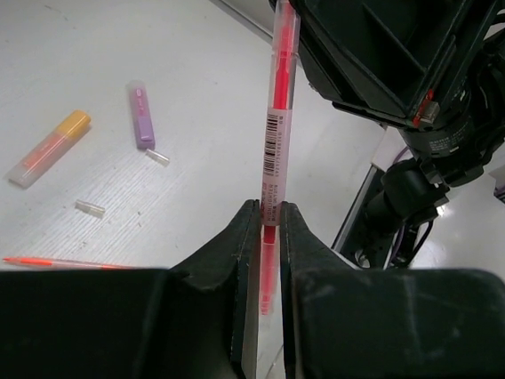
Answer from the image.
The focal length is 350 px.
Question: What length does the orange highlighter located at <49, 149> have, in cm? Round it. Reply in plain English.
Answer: From one end to the other, the orange highlighter located at <49, 149> is roughly 12 cm.

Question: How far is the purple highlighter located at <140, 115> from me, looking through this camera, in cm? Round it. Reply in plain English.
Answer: The distance from the camera to the purple highlighter located at <140, 115> is 49 cm.

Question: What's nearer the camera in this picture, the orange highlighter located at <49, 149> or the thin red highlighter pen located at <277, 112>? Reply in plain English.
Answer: Weighing the orange highlighter located at <49, 149> against the thin red highlighter pen located at <277, 112> for camera distance, the nearer is the thin red highlighter pen.

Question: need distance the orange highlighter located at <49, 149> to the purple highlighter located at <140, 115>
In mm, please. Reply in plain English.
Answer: Measured in 3D, the distance from the orange highlighter located at <49, 149> to the purple highlighter located at <140, 115> is 122 mm.

